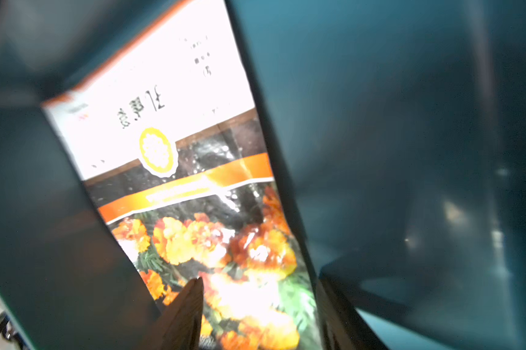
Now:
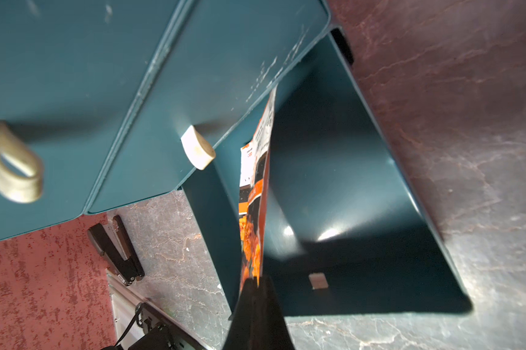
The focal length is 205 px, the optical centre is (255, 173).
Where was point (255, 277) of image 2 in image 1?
moved
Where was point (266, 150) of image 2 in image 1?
moved
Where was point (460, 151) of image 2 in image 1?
out of view
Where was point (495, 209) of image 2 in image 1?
out of view
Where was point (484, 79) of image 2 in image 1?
out of view
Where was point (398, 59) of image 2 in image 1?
out of view
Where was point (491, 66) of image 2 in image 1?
out of view
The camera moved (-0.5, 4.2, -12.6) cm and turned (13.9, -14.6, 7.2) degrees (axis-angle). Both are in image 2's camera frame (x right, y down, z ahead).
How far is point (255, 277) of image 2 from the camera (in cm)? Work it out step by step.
In image 1: it moved, so can't triangulate
Depth by eye ≈ 9.0 cm
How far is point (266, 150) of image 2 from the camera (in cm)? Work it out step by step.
In image 1: it moved, so can't triangulate
Depth by eye ≈ 12.7 cm
